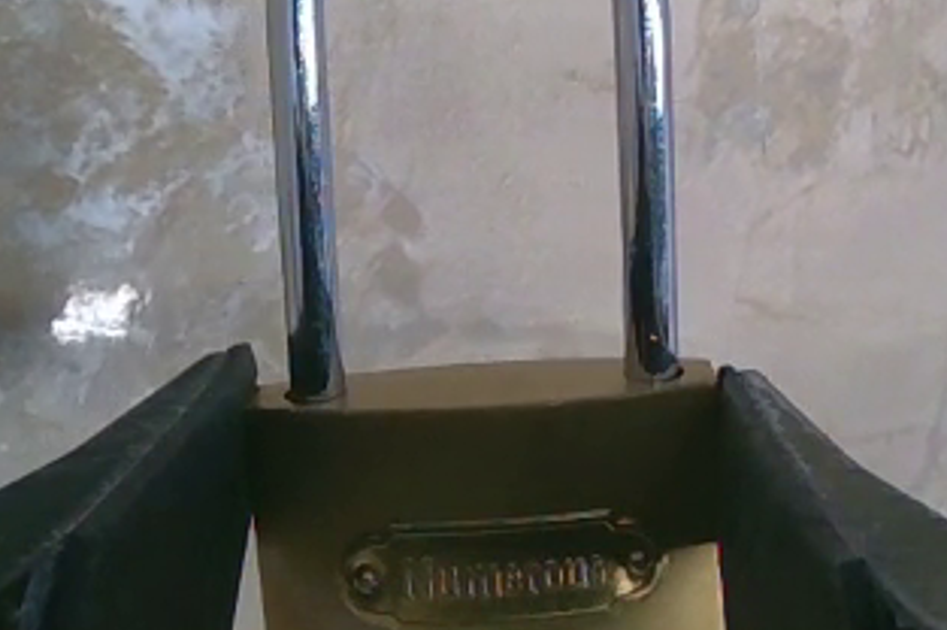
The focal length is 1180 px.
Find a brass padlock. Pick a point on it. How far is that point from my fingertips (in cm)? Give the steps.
Where the fingertips would meet: at (483, 395), depth ≈ 14.8 cm
Brass padlock: at (485, 531), depth ≈ 13.7 cm
Ahead = object depth − fingertip depth = 13.7 − 14.8 = -1.1 cm
Right of the fingertips ≈ 0.1 cm
Down from the fingertips ≈ 1.4 cm
Distance = √(ahead² + right² + down²) = √((-1.1)² + 0.1² + 1.4²) = 1.8 cm
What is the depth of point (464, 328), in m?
0.253
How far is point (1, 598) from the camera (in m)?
0.078
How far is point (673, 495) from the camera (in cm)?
13.9
